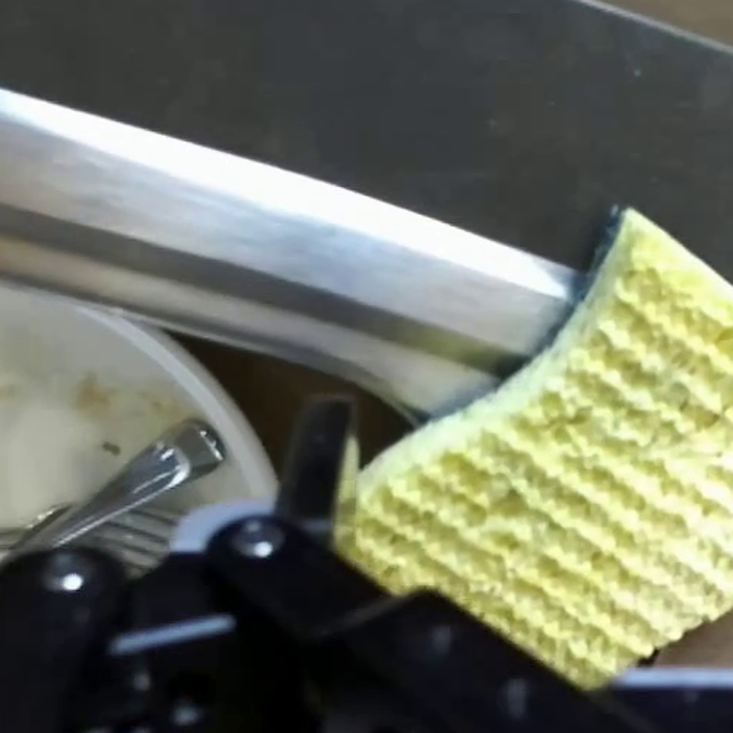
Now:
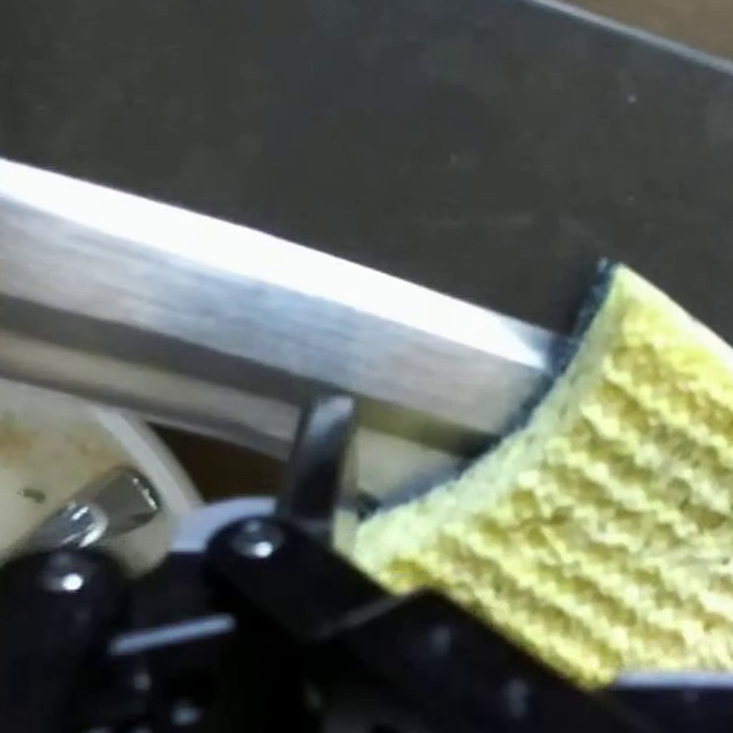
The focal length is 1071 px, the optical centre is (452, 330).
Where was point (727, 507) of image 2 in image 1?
[719, 407]
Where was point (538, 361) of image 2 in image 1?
[562, 292]
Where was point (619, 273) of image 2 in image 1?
[628, 215]
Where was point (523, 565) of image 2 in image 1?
[551, 458]
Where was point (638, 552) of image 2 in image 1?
[646, 446]
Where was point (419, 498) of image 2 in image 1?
[463, 409]
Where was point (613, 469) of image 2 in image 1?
[625, 375]
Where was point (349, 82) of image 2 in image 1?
[405, 61]
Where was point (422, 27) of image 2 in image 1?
[464, 15]
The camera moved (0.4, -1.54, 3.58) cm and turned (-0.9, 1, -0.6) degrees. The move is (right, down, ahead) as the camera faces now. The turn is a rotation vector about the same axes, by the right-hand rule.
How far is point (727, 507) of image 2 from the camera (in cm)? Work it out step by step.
Match in image 1: (719, 407)
Lens distortion: small
With the camera's turn undone = (719, 407) rotated by (0.9, -1, 0.6) degrees = (698, 393)
Disparity in y = 393 − 507 = -114 px
Pixels from centre = 393 − 330 = 63 px
Depth = (focal length × move down − pixels from centre × move ahead) ÷ disparity = (1071 × (-1.54) − 63 × 3.58) ÷ (-114) = (-1649.34 − 225.54) ÷ (-114) = -1874.88 ÷ (-114) = 16.4 cm
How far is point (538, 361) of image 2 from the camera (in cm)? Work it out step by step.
Match in image 1: (562, 292)
Lens distortion: small
With the camera's turn undone = (562, 292) rotated by (0.9, -1, 0.6) degrees = (544, 276)
Disparity in y = 276 − 361 = -85 px
Pixels from centre = 276 − 330 = -54 px
Depth = (focal length × move down − pixels from centre × move ahead) ÷ disparity = (1071 × (-1.54) − (-54) × 3.58) ÷ (-85) = (-1649.34 − (-193.32)) ÷ (-85) = -1456.02 ÷ (-85) = 17.1 cm
